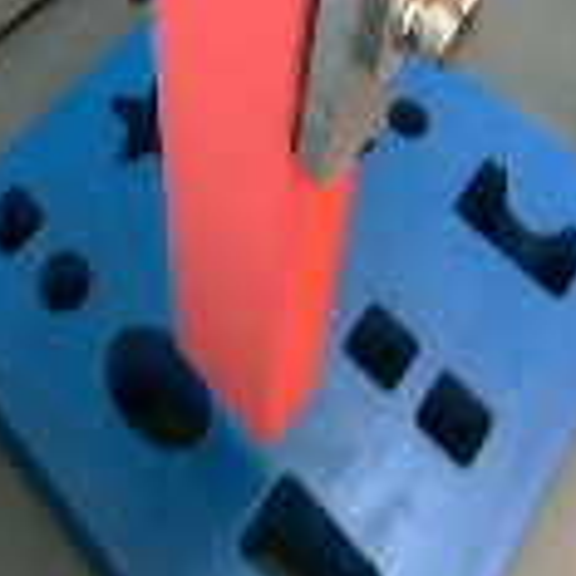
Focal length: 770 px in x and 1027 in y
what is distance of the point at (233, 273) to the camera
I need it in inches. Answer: 7.4 inches
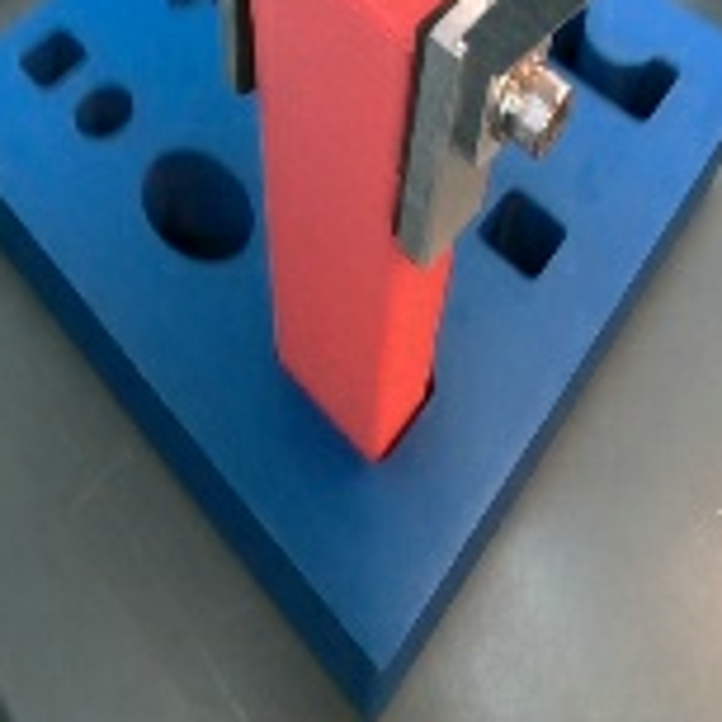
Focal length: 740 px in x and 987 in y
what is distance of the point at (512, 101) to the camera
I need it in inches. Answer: 4.5 inches
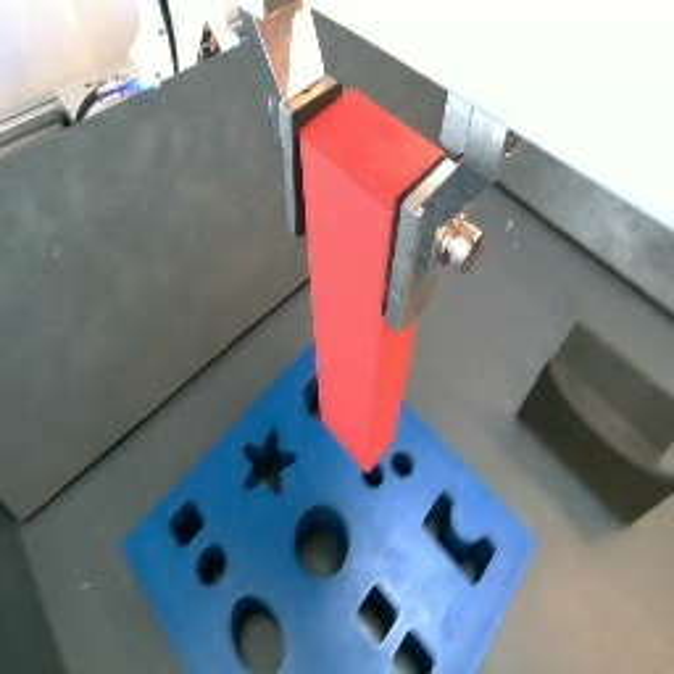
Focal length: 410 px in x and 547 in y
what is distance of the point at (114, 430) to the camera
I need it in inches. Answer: 15.5 inches
